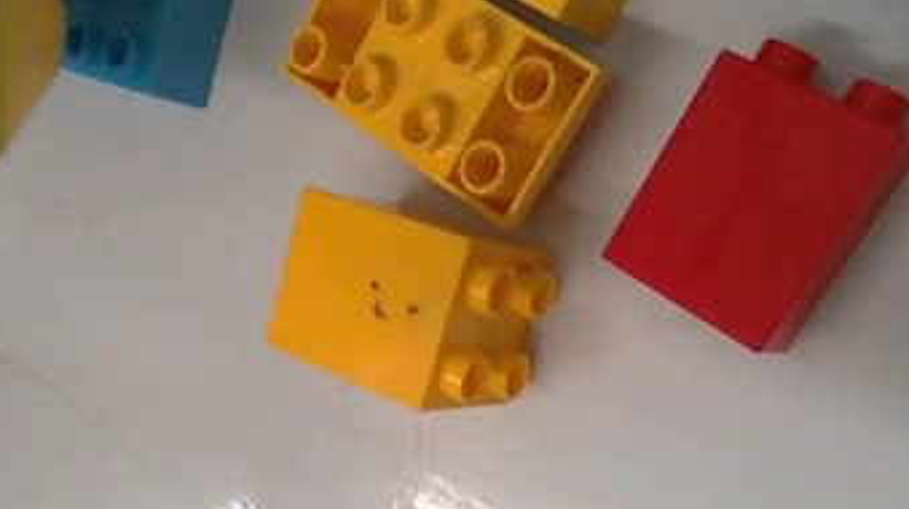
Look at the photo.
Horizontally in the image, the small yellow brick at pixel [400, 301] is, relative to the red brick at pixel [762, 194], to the left.
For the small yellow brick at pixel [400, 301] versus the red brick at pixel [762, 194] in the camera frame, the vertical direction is down.
